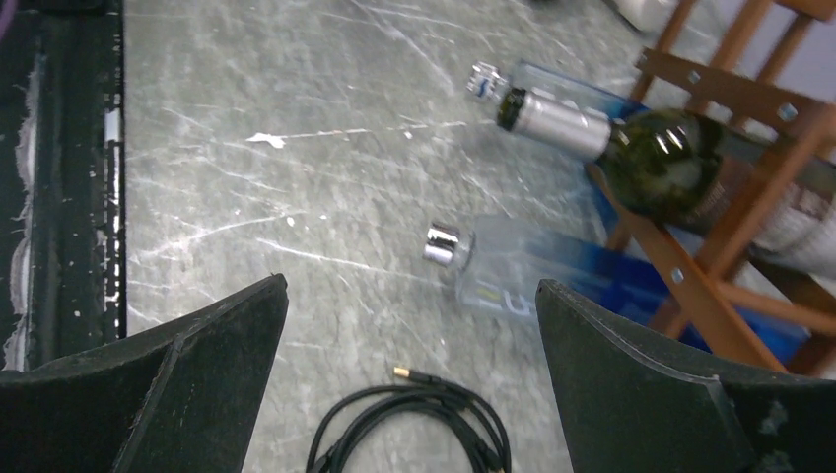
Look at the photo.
depth reading for the wine bottle at (674, 160): 0.265m
the wine rack at (698, 276) forward separation from fingertips along the approach axis: 0.058m
the wine bottle at (674, 160) left-right offset from the gripper axis: 0.160m to the right
L/R of the wine rack at (698, 276) w.r.t. gripper: Right
